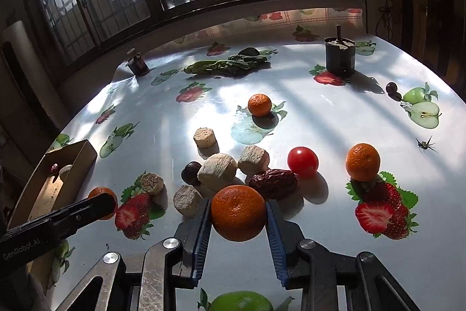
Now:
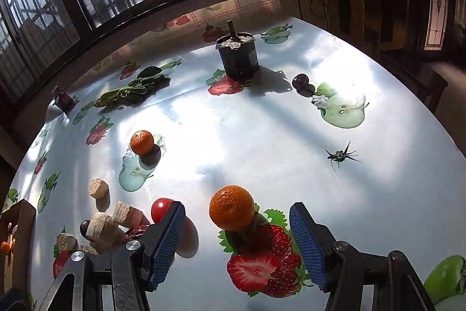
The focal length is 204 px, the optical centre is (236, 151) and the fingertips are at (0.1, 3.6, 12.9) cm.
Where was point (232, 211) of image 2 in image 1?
[370, 160]
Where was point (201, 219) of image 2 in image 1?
[327, 173]
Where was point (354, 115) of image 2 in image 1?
[431, 120]
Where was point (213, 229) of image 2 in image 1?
[340, 181]
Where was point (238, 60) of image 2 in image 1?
[342, 60]
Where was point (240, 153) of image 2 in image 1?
[353, 129]
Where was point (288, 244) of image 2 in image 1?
[398, 198]
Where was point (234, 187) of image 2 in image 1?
[368, 144]
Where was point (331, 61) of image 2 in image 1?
[413, 78]
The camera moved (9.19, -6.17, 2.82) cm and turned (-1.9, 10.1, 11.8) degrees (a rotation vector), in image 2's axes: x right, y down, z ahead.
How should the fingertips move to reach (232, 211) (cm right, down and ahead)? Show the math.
In image 1: (370, 160)
Lens distortion: too large to triangulate
Depth by eye ≈ 14.3 cm
Right of the camera = (x - centre x) × depth / focal length = (232 - 236) × 14.3 / 204 = -0.3 cm
Down from the camera = (y - centre y) × depth / focal length = (211 - 151) × 14.3 / 204 = 4.2 cm
From the fingertips = (right, down, depth) - fingertips = (-0.3, 4.2, 14.3) - (0.1, 3.6, 12.9) = (-0.4, 0.6, 1.4) cm
Is that point where the fingertips would close? maybe
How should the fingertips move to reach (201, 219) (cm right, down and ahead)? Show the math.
In image 1: (327, 173)
Lens distortion: too large to triangulate
Depth by eye ≈ 17.4 cm
Right of the camera ≈ -3.1 cm
Down from the camera ≈ 6.1 cm
From the fingertips = (right, down, depth) - fingertips = (-3.1, 6.1, 17.4) - (0.1, 3.6, 12.9) = (-3.2, 2.5, 4.5) cm
Is that point where the fingertips would close? no
